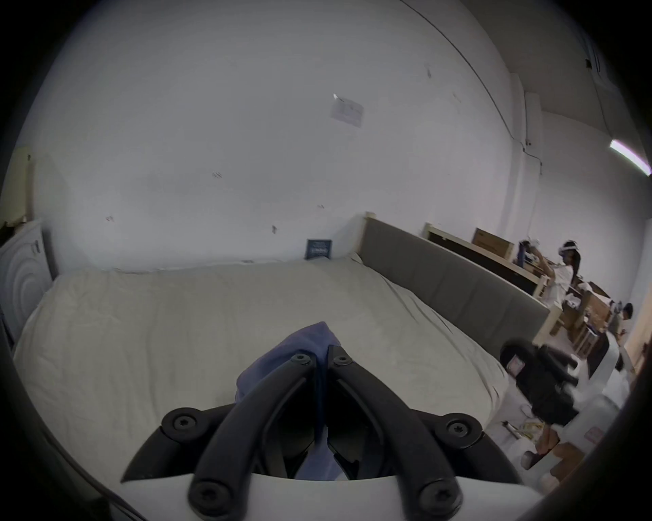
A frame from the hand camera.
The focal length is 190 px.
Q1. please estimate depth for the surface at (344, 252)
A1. About 54.6 inches

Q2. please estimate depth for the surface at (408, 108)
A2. About 43.3 inches

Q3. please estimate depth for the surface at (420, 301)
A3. About 32.8 inches

